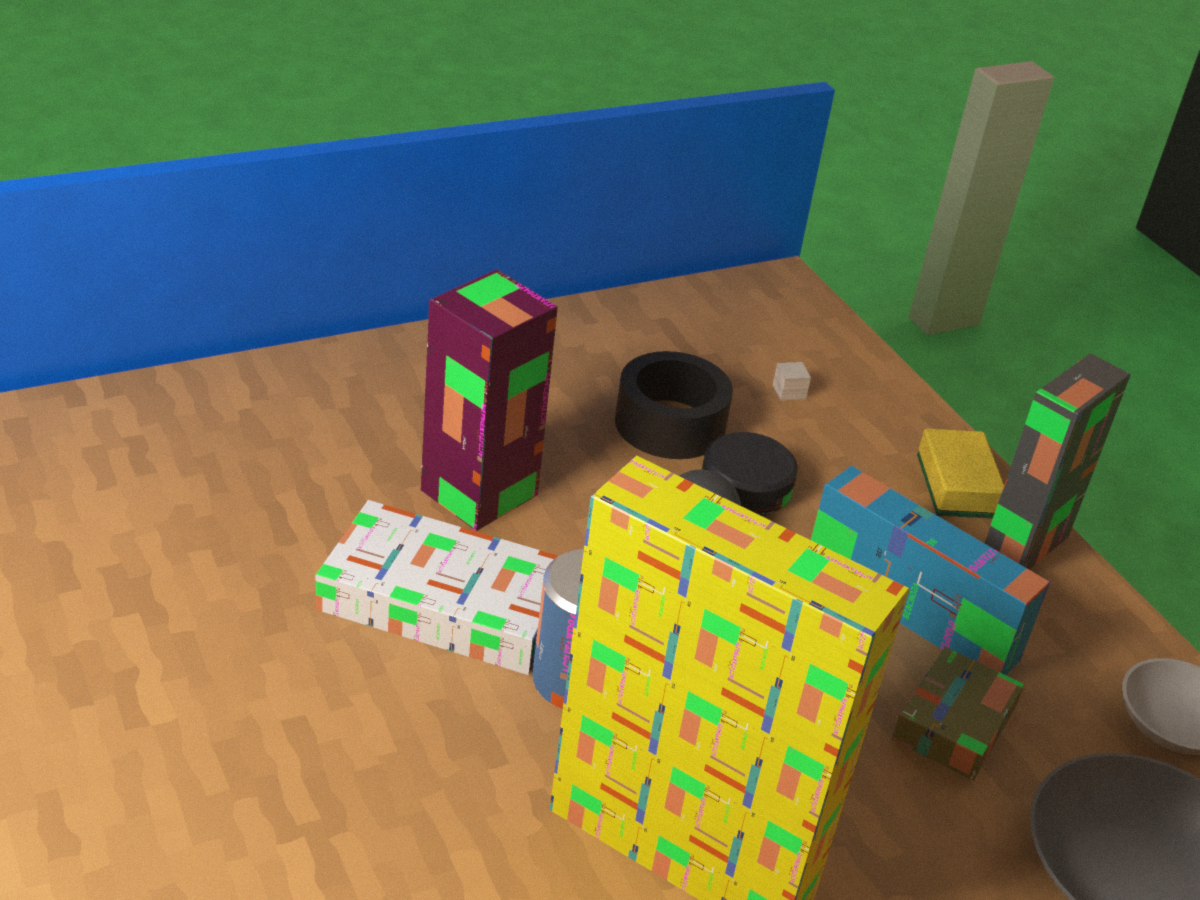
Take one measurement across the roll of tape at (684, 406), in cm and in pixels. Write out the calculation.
Actual span ≈ 10.3 cm
Opposite edges: (618, 396), (728, 414)
Apparent span = √((728 - 618)² + (414 - 396)²) = 111 px
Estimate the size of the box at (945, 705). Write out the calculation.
Actual span ≈ 7.0 cm
Opposite edges: (916, 690), (1000, 733)
Apparent span = √((1000 - 916)² + (733 - 690)²) = 94 px
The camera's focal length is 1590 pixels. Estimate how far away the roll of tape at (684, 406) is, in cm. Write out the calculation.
Depth = focal length × actual span / apparent span = 1590 × 10.3 / 111 = 147.5 cm
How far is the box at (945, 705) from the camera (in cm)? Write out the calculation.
Depth = focal length × actual span / apparent span = 1590 × 7.0 / 94 = 118.4 cm
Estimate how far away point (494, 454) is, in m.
1.325
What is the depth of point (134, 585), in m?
1.271
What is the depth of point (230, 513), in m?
1.350
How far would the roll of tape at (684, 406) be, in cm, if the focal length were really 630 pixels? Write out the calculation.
Depth = focal length × actual span / apparent span = 630 × 10.3 / 111 = 58.5 cm
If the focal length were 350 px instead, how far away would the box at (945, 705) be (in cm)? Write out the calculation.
Depth = focal length × actual span / apparent span = 350 × 7.0 / 94 = 26.1 cm
